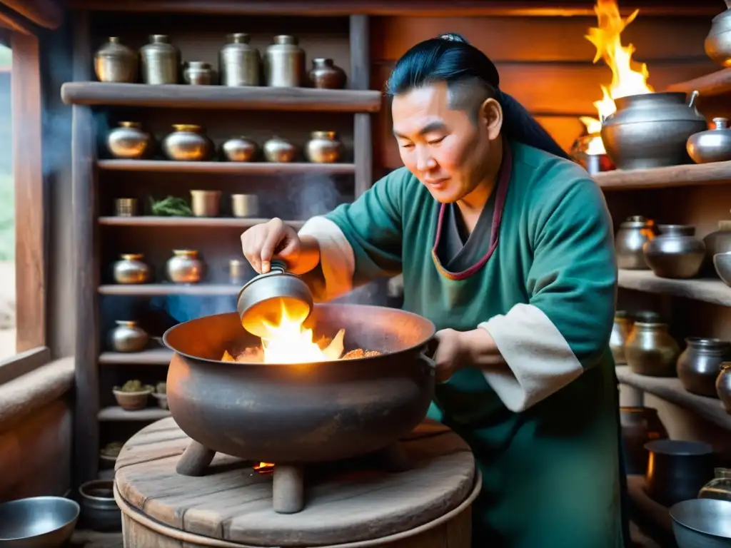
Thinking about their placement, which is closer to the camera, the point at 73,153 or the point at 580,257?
the point at 580,257

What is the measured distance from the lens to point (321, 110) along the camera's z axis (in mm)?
3752

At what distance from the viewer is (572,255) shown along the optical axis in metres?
1.52

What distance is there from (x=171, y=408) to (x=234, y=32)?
10.2 feet

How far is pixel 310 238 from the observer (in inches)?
74.1

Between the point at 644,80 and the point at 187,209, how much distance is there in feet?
8.16

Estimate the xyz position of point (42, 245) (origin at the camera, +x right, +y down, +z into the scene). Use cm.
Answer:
(-170, -15, 370)

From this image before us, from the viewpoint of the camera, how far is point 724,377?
2.56 metres

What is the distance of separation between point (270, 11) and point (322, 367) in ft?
9.59

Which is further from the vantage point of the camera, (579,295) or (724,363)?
(724,363)

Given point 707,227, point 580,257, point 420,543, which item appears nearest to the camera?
point 420,543

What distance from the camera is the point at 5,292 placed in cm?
407

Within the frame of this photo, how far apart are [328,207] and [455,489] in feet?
9.11

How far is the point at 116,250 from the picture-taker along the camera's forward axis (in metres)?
4.04

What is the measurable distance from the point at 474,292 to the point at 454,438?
366 millimetres

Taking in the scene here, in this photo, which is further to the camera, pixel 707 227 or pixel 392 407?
pixel 707 227

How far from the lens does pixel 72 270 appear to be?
12.6ft

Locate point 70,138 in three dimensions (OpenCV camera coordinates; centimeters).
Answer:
(-161, -74, 383)

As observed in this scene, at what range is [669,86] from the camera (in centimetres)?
365

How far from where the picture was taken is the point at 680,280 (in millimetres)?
2963

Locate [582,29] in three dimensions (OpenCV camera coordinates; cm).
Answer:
(121, -137, 392)

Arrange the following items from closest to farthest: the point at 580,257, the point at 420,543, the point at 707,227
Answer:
the point at 420,543 → the point at 580,257 → the point at 707,227

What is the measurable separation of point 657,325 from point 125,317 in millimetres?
2803
